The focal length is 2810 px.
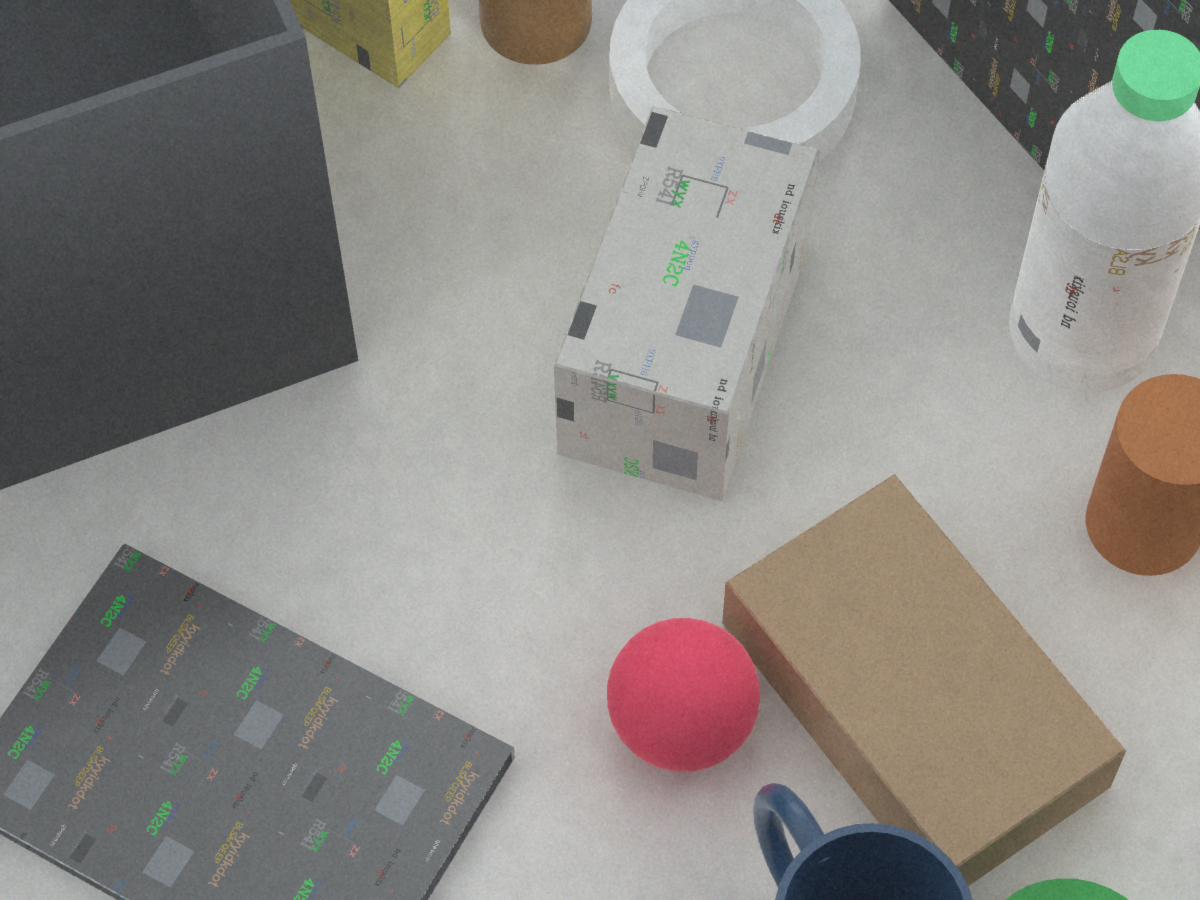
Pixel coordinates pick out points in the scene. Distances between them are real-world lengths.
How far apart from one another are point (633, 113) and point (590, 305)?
0.132 m

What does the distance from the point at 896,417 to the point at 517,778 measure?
21.4cm

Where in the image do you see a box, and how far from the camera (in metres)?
(920, 681), 1.029 metres

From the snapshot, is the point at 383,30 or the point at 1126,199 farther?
the point at 383,30

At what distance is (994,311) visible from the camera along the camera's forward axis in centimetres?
114.7

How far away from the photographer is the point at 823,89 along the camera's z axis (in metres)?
1.170

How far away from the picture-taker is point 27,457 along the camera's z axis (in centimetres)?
109.9

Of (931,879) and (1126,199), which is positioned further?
(1126,199)

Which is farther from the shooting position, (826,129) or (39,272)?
(826,129)

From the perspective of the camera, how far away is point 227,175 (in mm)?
993

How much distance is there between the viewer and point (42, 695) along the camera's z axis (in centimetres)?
105.8

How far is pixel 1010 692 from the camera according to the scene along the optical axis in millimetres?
1027

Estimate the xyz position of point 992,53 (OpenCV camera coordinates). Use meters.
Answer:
(0.162, -0.164, 1.162)

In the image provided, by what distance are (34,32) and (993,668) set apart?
19.69 inches

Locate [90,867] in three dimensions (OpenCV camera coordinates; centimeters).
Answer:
(-18.6, 15.2, 102.6)

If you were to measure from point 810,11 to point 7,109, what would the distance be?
343 mm

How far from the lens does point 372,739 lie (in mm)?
1049

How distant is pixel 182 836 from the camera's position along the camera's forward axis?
3.384 feet
